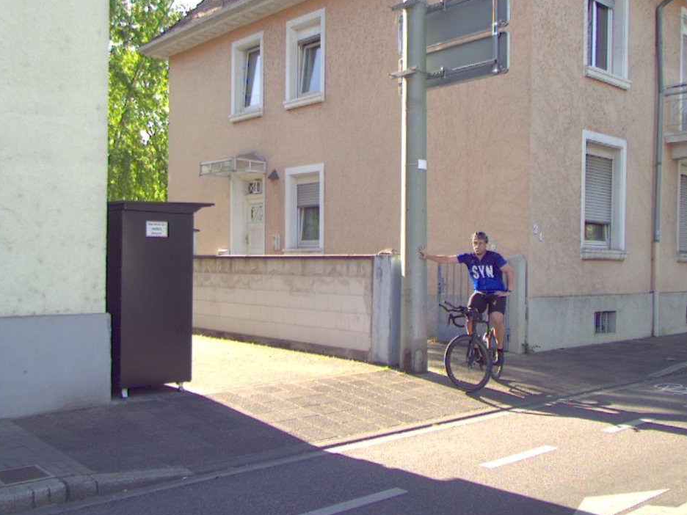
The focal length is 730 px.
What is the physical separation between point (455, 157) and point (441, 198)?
0.76 meters

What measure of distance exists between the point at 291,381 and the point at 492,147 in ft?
21.1

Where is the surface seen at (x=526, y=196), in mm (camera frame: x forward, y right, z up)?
(12445, 3029, 974)

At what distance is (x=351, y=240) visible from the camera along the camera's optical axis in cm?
1539

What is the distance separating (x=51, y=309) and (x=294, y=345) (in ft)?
16.9

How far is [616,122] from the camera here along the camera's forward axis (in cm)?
1440

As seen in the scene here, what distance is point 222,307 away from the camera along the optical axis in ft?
42.0

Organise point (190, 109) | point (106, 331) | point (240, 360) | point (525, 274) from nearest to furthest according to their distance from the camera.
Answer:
point (106, 331), point (240, 360), point (525, 274), point (190, 109)

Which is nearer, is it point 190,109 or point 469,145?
point 469,145

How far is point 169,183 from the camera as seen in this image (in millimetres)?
20663

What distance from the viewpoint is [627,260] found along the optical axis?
14.8m

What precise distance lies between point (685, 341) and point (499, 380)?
6.40 m

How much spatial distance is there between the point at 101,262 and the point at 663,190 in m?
12.5

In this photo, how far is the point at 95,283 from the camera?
7.02 metres

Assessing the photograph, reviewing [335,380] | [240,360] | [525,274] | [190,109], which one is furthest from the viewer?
[190,109]

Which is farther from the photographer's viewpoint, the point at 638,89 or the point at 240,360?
the point at 638,89

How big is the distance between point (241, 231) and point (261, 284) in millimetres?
6672

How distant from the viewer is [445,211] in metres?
13.7

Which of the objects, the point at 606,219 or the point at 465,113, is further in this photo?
the point at 606,219

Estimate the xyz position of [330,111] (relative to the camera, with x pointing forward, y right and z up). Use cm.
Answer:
(1583, -30, 303)

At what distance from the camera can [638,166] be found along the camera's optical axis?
49.3 feet

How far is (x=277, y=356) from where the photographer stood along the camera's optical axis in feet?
33.5

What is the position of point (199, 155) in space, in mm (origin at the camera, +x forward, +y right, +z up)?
(19552, -3939, 2661)
